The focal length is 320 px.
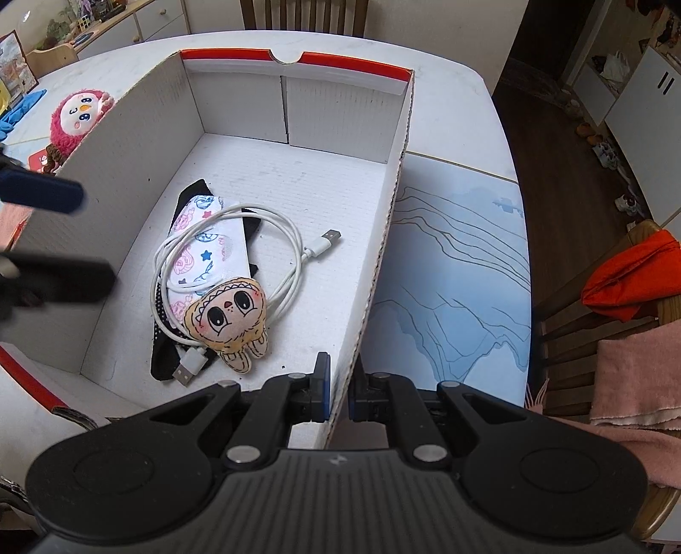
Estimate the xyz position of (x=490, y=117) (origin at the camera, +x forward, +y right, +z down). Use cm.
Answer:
(34.3, 20.3, -21.8)

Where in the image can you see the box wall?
[375,272]

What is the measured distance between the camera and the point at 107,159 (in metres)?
0.182

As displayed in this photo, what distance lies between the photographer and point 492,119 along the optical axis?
34.0 centimetres

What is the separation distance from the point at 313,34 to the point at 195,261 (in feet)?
1.520

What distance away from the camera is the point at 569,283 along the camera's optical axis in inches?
19.41

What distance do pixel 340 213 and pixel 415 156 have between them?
0.361ft

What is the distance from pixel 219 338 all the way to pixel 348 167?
0.193 metres

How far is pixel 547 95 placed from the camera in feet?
5.794

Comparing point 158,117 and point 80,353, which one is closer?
point 80,353

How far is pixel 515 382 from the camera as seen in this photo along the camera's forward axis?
20.8cm

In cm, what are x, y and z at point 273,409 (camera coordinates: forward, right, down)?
(7.3, -1.6, 3.2)

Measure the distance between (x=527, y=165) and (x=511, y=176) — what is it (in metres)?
1.421

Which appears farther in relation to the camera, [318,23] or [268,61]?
[318,23]

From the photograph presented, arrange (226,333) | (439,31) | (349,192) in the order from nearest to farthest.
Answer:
(226,333)
(349,192)
(439,31)

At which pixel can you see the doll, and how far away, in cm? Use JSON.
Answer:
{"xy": [230, 315], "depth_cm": 17.6}

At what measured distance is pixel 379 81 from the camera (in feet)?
0.682

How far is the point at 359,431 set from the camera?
0.628ft

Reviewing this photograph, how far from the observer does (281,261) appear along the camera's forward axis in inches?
9.50
